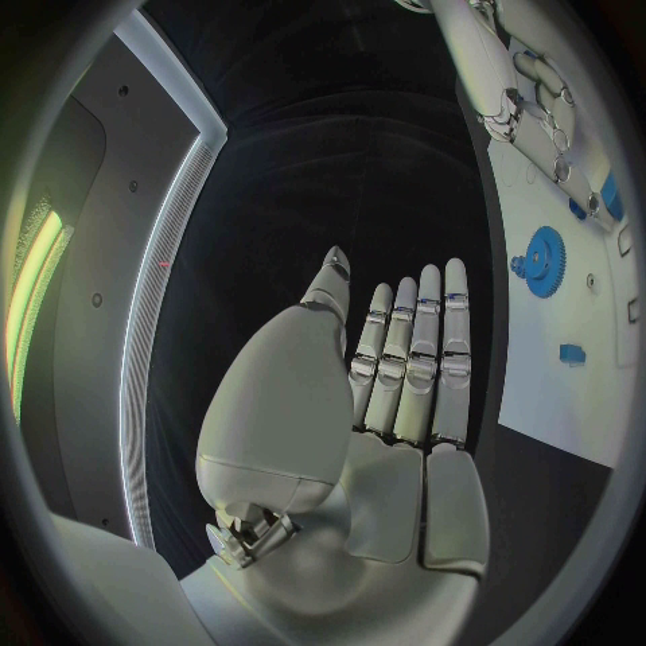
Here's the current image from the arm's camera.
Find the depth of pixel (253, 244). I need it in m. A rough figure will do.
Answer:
approximately 0.70 m
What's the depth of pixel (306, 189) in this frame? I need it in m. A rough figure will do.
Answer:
approximately 0.66 m
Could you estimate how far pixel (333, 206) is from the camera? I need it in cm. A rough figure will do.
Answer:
approximately 60 cm
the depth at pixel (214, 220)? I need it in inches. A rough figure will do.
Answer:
approximately 33 in
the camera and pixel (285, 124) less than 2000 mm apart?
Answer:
yes
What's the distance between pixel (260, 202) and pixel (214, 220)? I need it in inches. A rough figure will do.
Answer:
approximately 13 in
